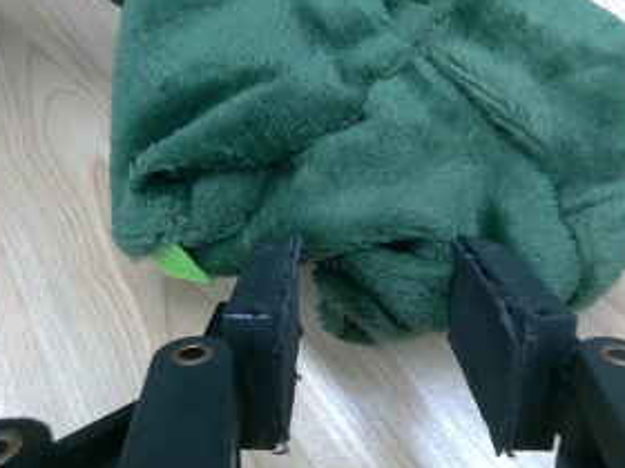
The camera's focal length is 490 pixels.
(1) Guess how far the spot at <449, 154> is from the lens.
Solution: I'd say 10.8 centimetres.
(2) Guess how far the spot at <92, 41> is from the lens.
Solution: I'd say 21.3 centimetres.
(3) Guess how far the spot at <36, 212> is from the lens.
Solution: I'd say 17.6 centimetres.
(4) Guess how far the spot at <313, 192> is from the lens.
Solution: I'd say 10.5 centimetres.
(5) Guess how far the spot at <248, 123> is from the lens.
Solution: I'd say 9.8 centimetres.
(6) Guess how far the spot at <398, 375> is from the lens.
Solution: I'd say 14.6 centimetres.
